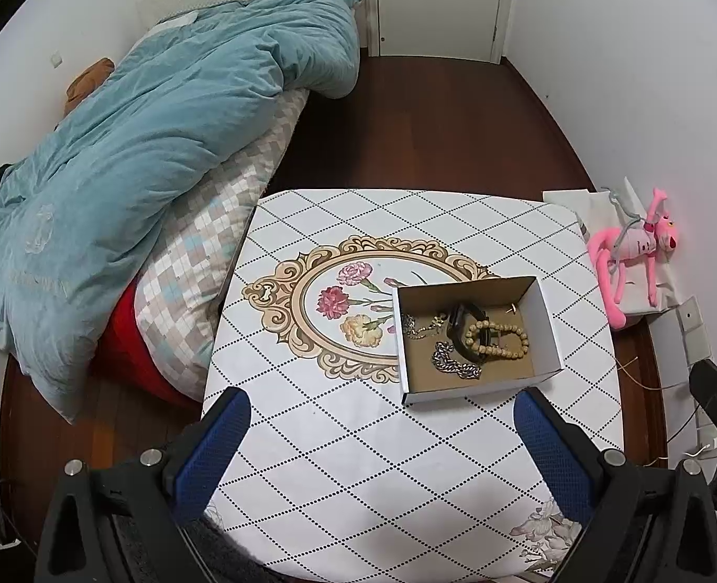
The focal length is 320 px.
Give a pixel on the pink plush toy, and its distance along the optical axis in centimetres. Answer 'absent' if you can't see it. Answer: (639, 249), 62 cm
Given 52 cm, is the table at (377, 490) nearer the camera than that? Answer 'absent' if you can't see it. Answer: yes
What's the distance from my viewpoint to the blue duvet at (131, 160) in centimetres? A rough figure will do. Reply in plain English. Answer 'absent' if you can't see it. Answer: Measured from the camera, the blue duvet at (131, 160) is 37 cm away.
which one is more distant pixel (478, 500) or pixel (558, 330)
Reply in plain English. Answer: Of pixel (478, 500) and pixel (558, 330), the more distant from the viewpoint is pixel (558, 330).
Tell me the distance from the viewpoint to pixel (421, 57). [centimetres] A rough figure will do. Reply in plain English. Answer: Pixel (421, 57) has a depth from the camera of 176 cm.
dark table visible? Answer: no
